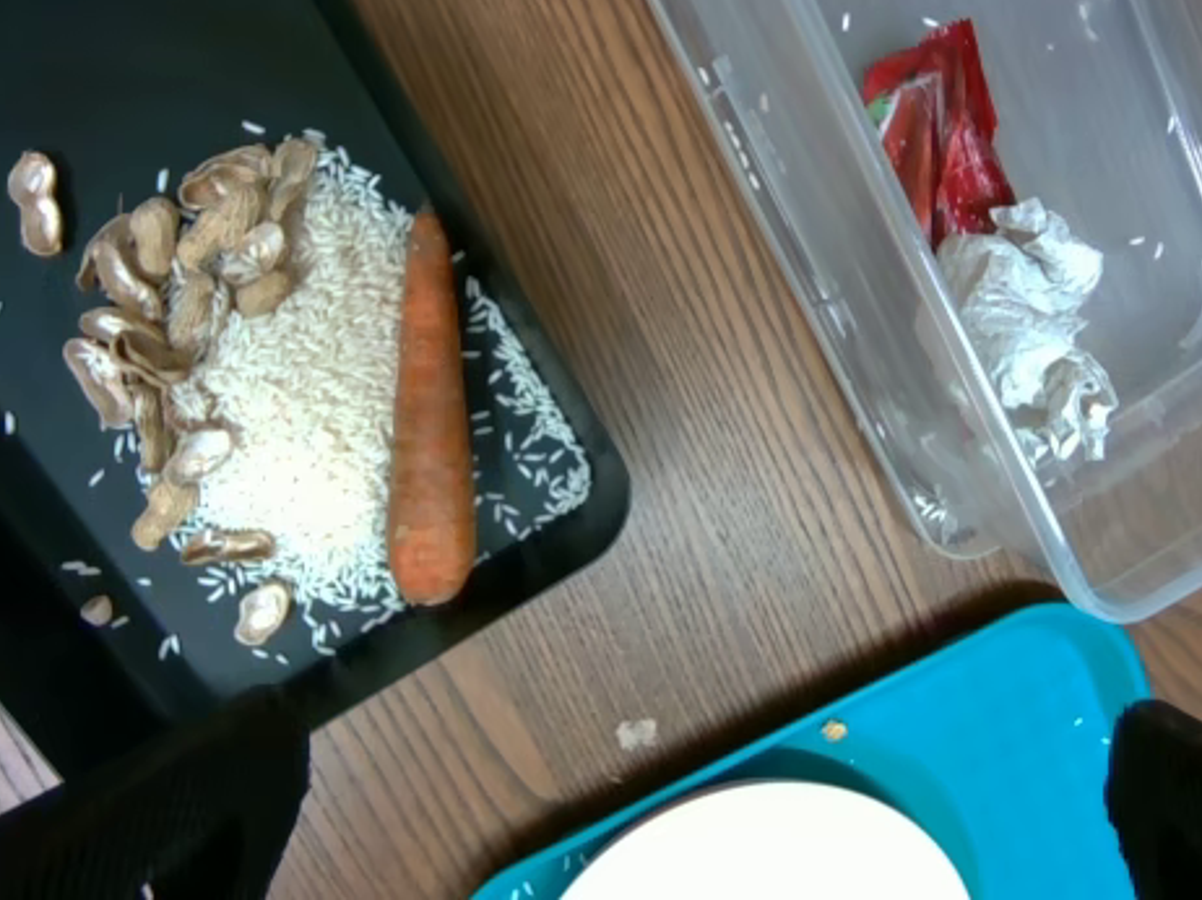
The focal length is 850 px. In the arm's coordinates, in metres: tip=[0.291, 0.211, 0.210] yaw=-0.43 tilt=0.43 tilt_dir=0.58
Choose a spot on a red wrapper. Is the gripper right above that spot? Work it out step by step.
Red wrapper: pixel (924, 81)
Going straight down, the gripper lands at: (564, 473)
Error right in the picture ≈ 0.119 m
Error up in the picture ≈ 0.136 m
Picture right, in the arm's axes = (cos(yaw), sin(yaw)) = (cos(-0.43), sin(-0.43)) = (0.909, -0.417)
Picture up, in the arm's axes = (-sin(yaw), cos(yaw)) = (0.417, 0.909)
Move = error right * picture right + error up * picture up = 0.119 * (0.909, -0.417) + 0.136 * (0.417, 0.909) = (0.165, 0.074) m
Goal = tip + move = (0.291, 0.211) + (0.165, 0.074) = (0.456, 0.285) m
Distance to move = sqrt(0.165^2 + 0.074^2) = 0.181 m
Lined up (within 0.02 m)? 0.181 >= 0.02, so no
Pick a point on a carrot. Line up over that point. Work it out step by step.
Carrot: pixel (433, 487)
Going straight down, the gripper lands at: (564, 473)
Error right in the picture ≈ -0.043 m
Error up in the picture ≈ 0.000 m
Picture right, in the arm's axes = (cos(yaw), sin(yaw)) = (cos(-0.43), sin(-0.43)) = (0.909, -0.417)
Picture up, in the arm's axes = (-sin(yaw), cos(yaw)) = (0.417, 0.909)
Move = error right * picture right + error up * picture up = -0.043 * (0.909, -0.417) + 0.000 * (0.417, 0.909) = (-0.039, 0.018) m
Goal = tip + move = (0.291, 0.211) + (-0.039, 0.018) = (0.252, 0.229) m
Distance to move = sqrt((-0.039)^2 + 0.018^2) = 0.043 m
Lined up before moving (within 0.02 m)? 0.043 >= 0.02, so no
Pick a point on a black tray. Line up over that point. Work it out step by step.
Black tray: pixel (102, 66)
Going straight down, the gripper lands at: (564, 473)
Error right in the picture ≈ -0.140 m
Error up in the picture ≈ 0.130 m
Picture right, in the arm's axes = (cos(yaw), sin(yaw)) = (cos(-0.43), sin(-0.43)) = (0.909, -0.417)
Picture up, in the arm's axes = (-sin(yaw), cos(yaw)) = (0.417, 0.909)
Move = error right * picture right + error up * picture up = -0.140 * (0.909, -0.417) + 0.130 * (0.417, 0.909) = (-0.073, 0.177) m
Goal = tip + move = (0.291, 0.211) + (-0.073, 0.177) = (0.218, 0.388) m
Distance to move = sqrt((-0.073)^2 + 0.177^2) = 0.191 m
Lined up before moving (within 0.02 m)? 0.191 >= 0.02, so no
